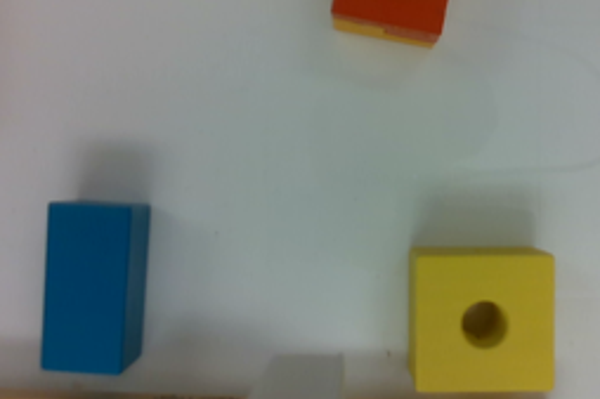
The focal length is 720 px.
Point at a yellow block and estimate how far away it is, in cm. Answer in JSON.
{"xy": [480, 303], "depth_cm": 27.9}
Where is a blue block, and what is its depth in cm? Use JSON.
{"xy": [98, 239], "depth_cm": 25.8}
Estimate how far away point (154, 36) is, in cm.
28.5
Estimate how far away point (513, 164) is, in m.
0.290
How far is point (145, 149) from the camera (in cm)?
28.6
